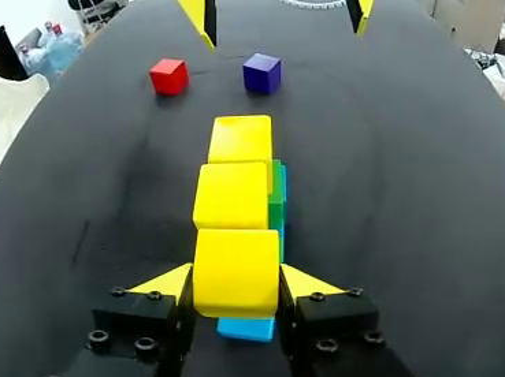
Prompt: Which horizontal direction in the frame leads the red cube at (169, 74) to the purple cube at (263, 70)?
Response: right

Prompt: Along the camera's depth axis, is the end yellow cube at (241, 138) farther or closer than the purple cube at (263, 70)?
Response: closer

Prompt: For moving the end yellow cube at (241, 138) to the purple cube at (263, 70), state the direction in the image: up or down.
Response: up

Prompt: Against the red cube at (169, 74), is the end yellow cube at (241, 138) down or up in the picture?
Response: down

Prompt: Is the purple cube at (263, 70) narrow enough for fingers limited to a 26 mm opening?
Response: no

